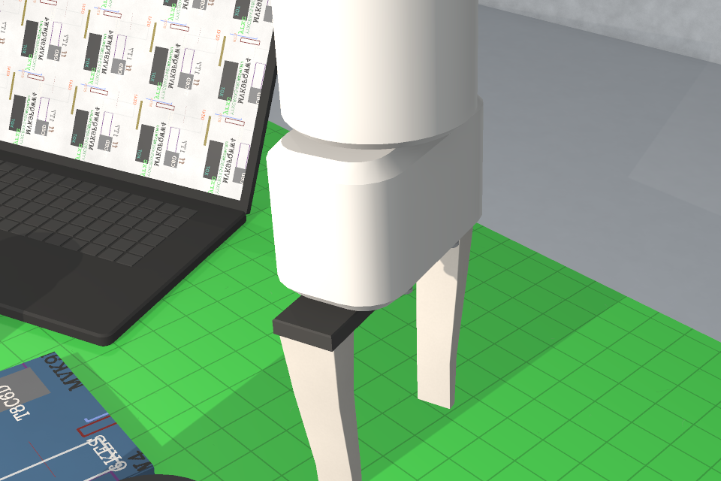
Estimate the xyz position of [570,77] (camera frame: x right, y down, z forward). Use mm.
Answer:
(640, -498, 3224)

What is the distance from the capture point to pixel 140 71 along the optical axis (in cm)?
104.4

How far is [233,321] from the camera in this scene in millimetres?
877

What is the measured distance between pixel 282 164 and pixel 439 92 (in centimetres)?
5.2

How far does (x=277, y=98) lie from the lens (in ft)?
9.809

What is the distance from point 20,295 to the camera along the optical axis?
87.5cm

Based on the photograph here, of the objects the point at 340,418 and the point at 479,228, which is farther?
the point at 479,228

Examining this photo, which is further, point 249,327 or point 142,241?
point 142,241

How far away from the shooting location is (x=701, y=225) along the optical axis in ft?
8.042

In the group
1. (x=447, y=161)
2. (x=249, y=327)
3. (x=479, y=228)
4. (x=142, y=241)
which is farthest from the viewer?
(x=479, y=228)

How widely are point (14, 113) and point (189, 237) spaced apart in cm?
27.3

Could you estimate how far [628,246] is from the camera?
7.722 ft

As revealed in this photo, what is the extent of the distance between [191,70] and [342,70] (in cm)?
74.9

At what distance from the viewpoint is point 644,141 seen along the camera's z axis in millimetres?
2838

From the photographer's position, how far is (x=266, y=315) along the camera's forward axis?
0.887 meters

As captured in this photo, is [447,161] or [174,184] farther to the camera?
[174,184]

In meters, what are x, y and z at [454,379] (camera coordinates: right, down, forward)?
(0.038, 0.056, 0.428)

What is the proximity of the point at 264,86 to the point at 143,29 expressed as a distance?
144mm

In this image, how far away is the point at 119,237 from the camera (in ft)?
3.156

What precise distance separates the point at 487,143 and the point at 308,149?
250.6 cm

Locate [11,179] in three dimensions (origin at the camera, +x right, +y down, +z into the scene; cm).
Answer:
(-34.6, -6.1, 104.9)

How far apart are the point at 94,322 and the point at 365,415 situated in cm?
23.6

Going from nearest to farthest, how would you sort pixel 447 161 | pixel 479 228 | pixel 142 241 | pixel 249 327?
pixel 447 161 < pixel 249 327 < pixel 142 241 < pixel 479 228
